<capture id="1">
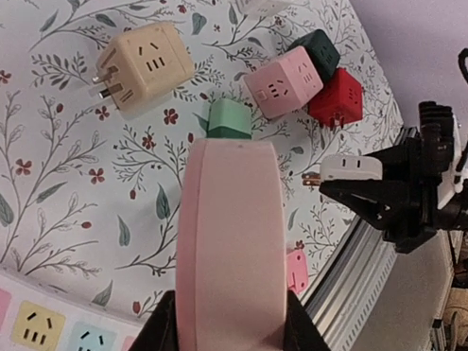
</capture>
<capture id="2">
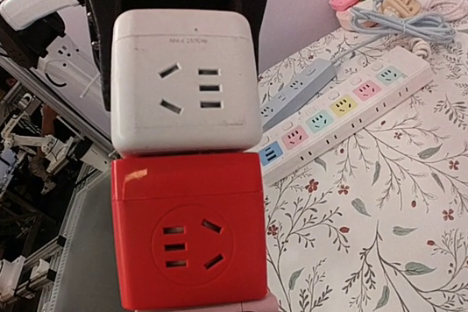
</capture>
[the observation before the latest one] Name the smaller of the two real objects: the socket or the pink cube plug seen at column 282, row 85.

The socket.

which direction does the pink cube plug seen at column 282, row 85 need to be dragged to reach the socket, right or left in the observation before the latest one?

Left.

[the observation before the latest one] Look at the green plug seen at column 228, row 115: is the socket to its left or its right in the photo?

Left.

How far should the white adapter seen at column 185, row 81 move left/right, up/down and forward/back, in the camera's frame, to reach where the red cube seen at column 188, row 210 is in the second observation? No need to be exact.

0 in right, then 2 in down, then 0 in forward.

